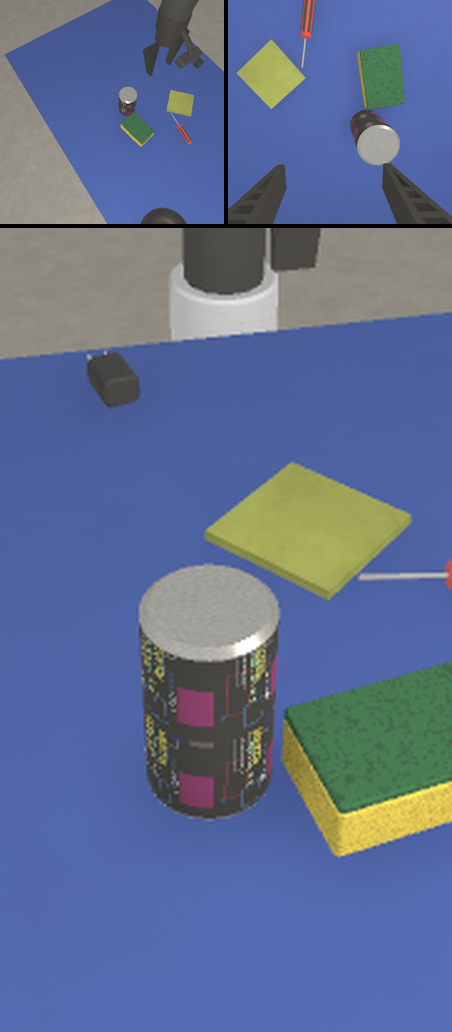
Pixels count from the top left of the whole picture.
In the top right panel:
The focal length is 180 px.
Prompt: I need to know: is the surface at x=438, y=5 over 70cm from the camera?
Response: no

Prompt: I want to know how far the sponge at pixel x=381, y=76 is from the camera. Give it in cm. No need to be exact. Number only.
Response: 34

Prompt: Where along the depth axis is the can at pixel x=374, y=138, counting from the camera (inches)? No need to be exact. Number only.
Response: 11

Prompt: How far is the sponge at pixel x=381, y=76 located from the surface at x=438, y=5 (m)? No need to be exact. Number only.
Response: 0.18

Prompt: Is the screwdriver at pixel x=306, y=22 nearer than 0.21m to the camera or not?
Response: no

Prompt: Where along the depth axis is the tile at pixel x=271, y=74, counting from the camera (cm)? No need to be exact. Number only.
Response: 36

